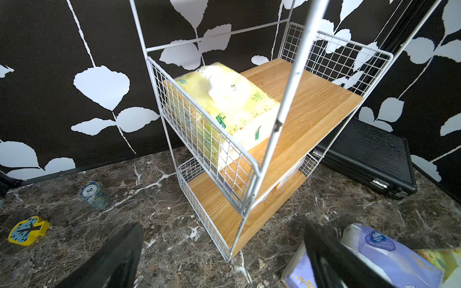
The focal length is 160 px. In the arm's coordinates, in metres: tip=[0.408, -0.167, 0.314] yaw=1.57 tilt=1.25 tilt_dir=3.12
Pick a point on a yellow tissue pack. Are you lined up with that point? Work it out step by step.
Yellow tissue pack: pixel (240, 108)
Where the gripper would land if lowered vertically: (215, 286)
Gap right in the image ≈ 0.015 m
Gap up in the image ≈ 0.114 m
Image right, in the arm's axes = (cos(yaw), sin(yaw)) = (cos(1.57), sin(1.57)) = (0.001, 1.000)
Image up, in the arm's axes = (-sin(yaw), cos(yaw)) = (-1.000, 0.001)
Move = gap right · image right + gap up · image up = 0.015 · (0.001, 1.000) + 0.114 · (-1.000, 0.001) = (-0.114, 0.015) m
Target = tip + move = (0.408, -0.167) + (-0.114, 0.015) = (0.294, -0.152) m
Length of the move = √((-0.114)² + 0.015²) = 0.115 m
Lined up (within 0.02 m)? 0.115 ≥ 0.02, so no
